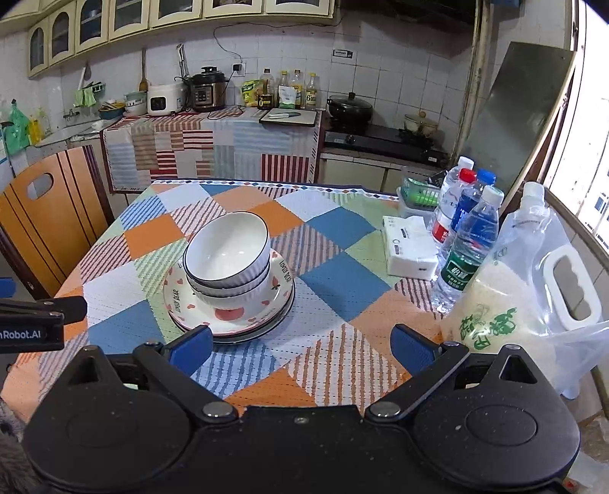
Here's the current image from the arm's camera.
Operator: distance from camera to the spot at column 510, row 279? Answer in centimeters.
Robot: 27.2 cm
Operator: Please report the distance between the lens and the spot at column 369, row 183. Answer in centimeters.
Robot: 147.1 cm
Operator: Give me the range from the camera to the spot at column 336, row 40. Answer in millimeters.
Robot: 1297 mm
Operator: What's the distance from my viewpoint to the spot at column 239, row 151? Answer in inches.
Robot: 55.3 in
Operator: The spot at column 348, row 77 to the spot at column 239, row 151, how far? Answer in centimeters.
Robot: 82.1 cm
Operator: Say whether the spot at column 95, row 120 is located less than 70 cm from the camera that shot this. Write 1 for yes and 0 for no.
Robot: 0
